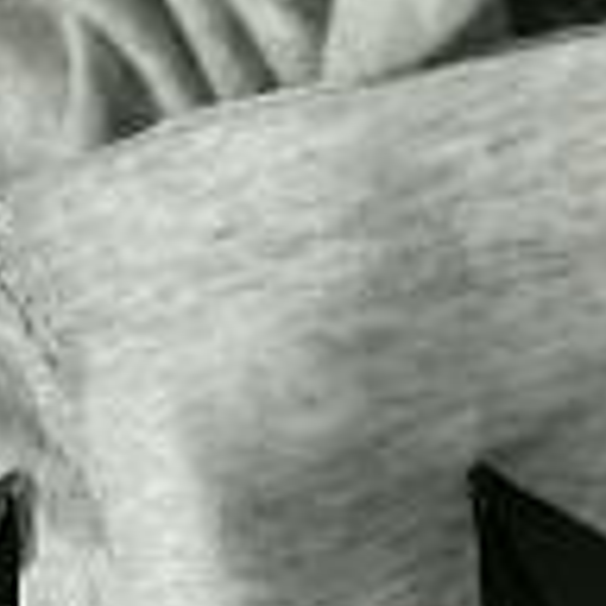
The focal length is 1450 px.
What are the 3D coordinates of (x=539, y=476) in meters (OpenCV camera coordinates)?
(0.032, 0.024, 0.200)

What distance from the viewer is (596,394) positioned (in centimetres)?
19.8

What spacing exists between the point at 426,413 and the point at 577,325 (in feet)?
0.08

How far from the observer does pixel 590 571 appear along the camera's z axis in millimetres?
162

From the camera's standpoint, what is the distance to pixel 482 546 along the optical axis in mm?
192

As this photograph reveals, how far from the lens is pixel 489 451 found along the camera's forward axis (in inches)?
7.87

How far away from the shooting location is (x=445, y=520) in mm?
197

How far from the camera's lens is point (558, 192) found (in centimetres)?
19.0

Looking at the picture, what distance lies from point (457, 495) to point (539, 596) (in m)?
0.04

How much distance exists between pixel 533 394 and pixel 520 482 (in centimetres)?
1.2

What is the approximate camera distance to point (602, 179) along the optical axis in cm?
18.9

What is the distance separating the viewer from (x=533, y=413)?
0.20 meters

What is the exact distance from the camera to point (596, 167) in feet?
0.62

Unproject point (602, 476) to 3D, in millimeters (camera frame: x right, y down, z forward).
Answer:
(40, 23, 201)

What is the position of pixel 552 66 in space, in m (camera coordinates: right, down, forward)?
(0.031, -0.030, 0.184)
